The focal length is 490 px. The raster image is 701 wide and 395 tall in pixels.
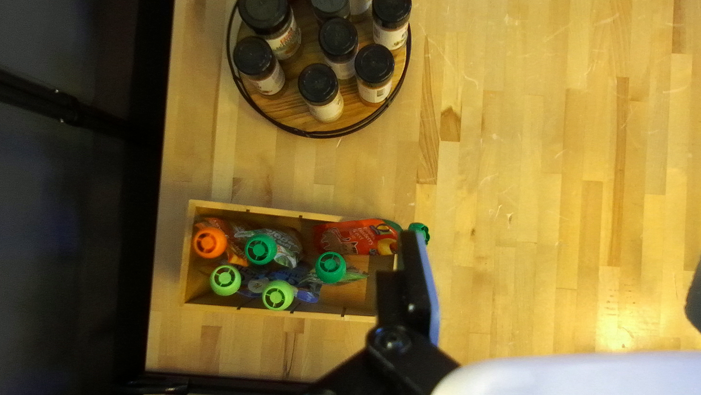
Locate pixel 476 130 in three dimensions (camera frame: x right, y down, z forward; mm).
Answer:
(173, -92, 672)

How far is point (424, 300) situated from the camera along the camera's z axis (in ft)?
0.365

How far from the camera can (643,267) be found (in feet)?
2.137

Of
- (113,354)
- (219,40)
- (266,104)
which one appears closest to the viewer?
(266,104)

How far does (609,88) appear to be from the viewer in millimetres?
668

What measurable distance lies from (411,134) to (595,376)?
61.2 centimetres

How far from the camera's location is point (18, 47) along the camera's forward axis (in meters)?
0.647

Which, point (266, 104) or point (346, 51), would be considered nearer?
point (346, 51)

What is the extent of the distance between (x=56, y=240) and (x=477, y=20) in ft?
2.195

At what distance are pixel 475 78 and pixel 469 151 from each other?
0.331 ft

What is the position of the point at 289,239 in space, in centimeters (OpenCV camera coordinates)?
(-7.4, 5.1, 59.2)

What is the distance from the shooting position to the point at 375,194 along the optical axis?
67.2 cm

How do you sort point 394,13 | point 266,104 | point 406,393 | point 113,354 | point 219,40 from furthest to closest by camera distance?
point 113,354, point 219,40, point 266,104, point 394,13, point 406,393

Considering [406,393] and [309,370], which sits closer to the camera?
[406,393]

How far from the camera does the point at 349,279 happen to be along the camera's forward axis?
605 mm

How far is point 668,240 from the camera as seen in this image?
25.68 inches

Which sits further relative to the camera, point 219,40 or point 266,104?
point 219,40

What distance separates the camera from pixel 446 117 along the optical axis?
675 millimetres

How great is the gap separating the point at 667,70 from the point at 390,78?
404 mm

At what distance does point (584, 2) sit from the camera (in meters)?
0.677

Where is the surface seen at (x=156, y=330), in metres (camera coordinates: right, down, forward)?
(-0.267, 0.184, 0.673)

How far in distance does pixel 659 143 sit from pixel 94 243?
0.854m

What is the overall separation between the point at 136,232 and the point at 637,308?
82.6cm
